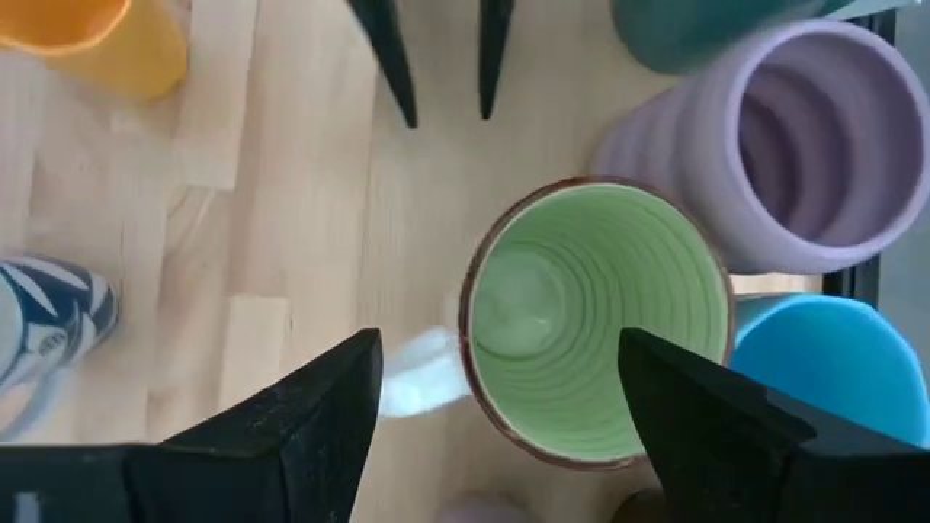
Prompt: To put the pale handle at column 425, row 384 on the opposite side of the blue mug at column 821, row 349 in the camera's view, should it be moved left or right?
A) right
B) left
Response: A

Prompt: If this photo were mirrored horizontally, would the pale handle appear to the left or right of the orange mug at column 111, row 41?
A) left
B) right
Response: A

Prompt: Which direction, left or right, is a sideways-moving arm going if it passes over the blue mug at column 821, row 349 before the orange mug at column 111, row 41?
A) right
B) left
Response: B

